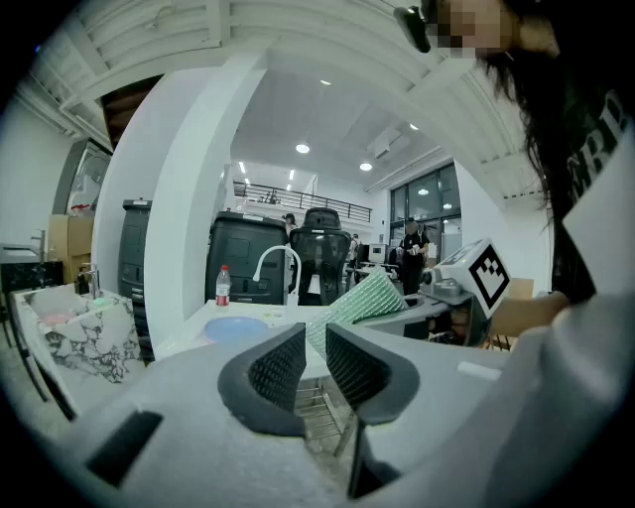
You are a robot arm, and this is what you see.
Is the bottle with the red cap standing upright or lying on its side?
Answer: Standing upright
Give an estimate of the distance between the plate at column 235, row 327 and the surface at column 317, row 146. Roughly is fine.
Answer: around 695 centimeters
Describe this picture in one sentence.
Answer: A wide-angle view past a gripper's dark jaws shows a white table in a bright indoor space, with large black cases, an office chair and several people around it.
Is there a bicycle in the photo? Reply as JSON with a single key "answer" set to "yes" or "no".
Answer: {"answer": "no"}
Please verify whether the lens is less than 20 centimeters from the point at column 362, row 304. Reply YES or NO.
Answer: YES
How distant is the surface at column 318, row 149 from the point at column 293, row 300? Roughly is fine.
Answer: around 680 centimeters
